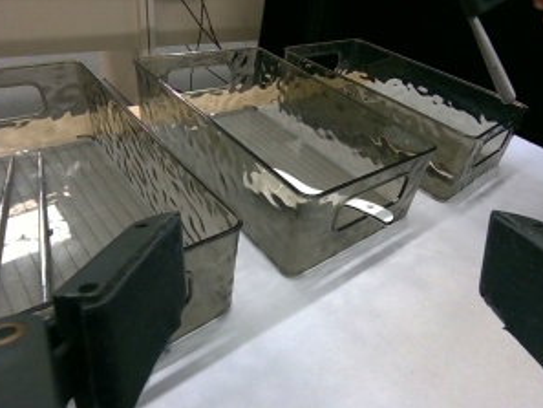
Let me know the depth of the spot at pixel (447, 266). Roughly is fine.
13 in
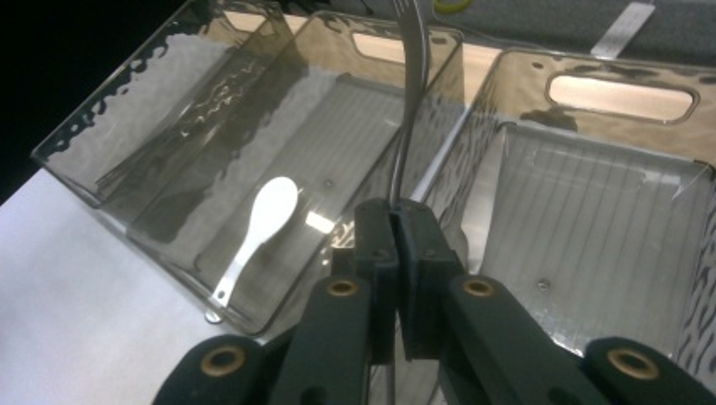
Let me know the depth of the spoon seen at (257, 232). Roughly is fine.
12 in
